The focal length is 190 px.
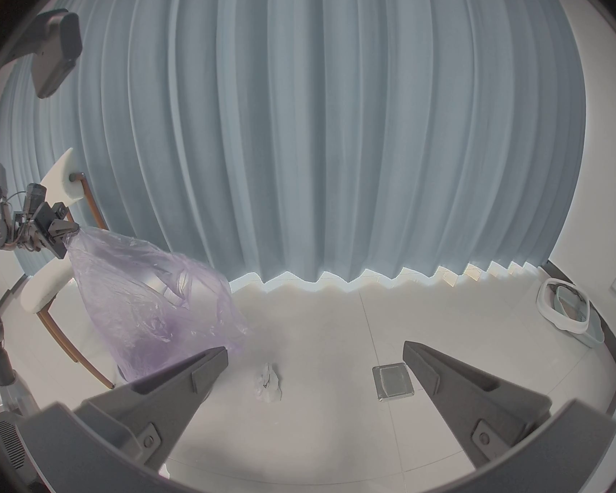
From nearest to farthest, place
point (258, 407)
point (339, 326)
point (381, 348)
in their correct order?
point (258, 407) < point (381, 348) < point (339, 326)

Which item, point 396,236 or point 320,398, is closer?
point 320,398

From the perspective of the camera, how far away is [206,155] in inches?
22.74

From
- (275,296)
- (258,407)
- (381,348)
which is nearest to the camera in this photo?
(258,407)

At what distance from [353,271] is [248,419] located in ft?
2.152

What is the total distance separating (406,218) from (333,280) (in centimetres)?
42.0

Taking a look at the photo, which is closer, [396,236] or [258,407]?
[258,407]

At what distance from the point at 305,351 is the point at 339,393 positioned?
0.579ft

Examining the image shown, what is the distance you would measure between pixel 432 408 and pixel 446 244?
62.8 centimetres

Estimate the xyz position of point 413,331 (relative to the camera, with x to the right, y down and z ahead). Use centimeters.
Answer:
(38.6, 30.6, 57.6)

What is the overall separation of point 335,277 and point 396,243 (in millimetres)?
319

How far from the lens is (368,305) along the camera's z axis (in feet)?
2.324

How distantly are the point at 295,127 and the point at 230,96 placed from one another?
23.5 centimetres

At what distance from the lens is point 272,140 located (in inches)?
23.18

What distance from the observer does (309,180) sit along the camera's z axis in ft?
1.919

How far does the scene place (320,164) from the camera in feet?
1.937

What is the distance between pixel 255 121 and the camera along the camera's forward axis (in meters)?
0.525

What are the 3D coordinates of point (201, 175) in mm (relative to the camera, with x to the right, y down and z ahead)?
(-380, -253, 596)

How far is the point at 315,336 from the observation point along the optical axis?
607 millimetres

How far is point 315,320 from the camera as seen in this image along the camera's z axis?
26.16 inches

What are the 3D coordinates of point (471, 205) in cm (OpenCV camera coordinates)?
(64.1, -17.5, 57.4)

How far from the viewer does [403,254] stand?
2.398 ft

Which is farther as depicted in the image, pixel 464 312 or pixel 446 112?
pixel 464 312
